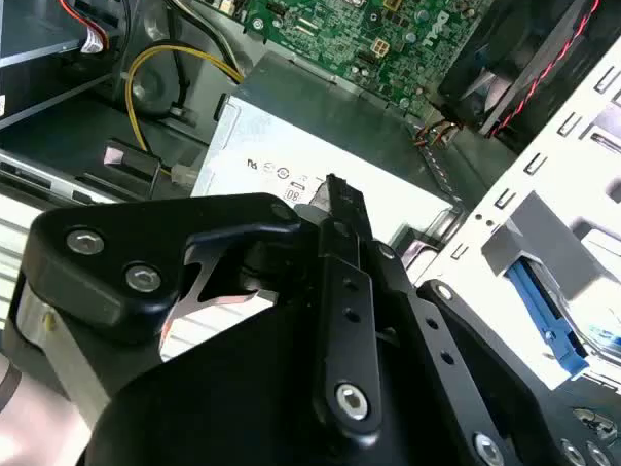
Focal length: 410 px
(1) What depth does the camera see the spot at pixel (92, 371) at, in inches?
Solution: 2.7 inches
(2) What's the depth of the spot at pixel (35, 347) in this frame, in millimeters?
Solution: 85 millimeters
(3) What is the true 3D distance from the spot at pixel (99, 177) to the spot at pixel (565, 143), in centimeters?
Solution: 23.9 centimeters
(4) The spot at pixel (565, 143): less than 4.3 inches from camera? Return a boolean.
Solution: False
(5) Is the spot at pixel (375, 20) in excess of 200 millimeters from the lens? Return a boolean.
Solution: True
